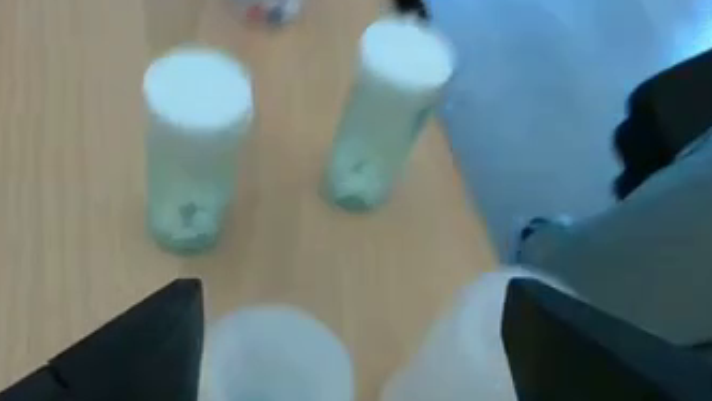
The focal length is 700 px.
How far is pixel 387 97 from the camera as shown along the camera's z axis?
0.191m

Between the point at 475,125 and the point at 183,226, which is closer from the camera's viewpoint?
the point at 183,226

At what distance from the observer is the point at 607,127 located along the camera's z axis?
1.529 metres

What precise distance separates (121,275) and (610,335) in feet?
0.495

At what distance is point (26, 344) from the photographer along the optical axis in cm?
18.1

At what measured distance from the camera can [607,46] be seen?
1.698m

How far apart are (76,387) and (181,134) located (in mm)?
101

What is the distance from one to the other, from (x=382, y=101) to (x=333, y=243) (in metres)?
0.055

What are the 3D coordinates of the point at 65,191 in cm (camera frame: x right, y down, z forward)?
(-9.2, -0.3, 21.1)

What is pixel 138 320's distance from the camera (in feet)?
0.285

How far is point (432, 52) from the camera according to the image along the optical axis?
0.195 metres

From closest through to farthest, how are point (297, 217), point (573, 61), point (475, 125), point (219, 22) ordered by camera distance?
point (297, 217)
point (219, 22)
point (475, 125)
point (573, 61)

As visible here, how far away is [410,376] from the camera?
0.180 meters

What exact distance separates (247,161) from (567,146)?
1318mm

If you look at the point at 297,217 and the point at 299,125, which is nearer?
the point at 297,217

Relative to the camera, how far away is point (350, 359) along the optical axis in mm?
204

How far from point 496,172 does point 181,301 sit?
1324 mm

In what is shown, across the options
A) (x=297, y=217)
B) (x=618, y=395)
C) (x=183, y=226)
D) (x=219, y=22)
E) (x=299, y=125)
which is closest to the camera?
(x=618, y=395)

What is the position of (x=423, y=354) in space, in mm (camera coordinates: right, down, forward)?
(16, 38, 174)

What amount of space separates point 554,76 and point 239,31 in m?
1.415

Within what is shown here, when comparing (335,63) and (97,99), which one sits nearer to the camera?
(97,99)

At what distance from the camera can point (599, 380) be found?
0.082m

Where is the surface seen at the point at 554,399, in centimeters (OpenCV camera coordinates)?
(2.5, 2.6, 9.2)
